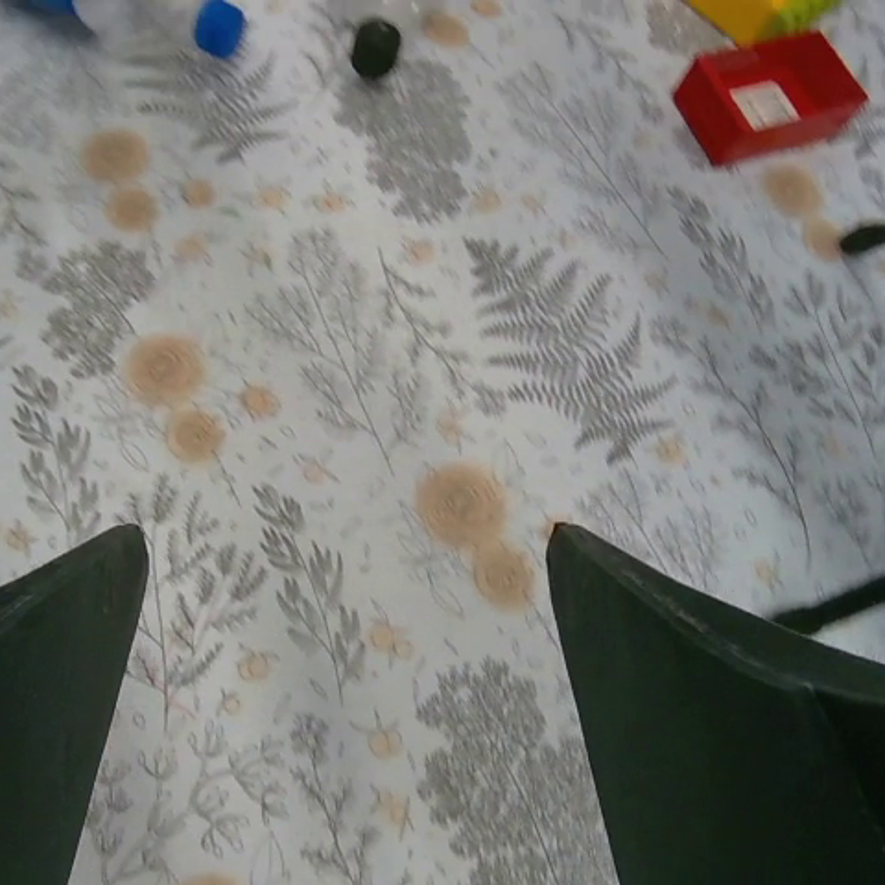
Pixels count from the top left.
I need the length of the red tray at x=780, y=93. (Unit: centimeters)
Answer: close to 10.6 cm
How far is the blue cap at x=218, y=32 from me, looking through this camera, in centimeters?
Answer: It's about 41.8 cm away.
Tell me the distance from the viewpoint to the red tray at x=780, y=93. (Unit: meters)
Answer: Approximately 0.488 m.
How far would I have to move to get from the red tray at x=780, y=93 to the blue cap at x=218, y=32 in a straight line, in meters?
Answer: Estimated: 0.376 m.
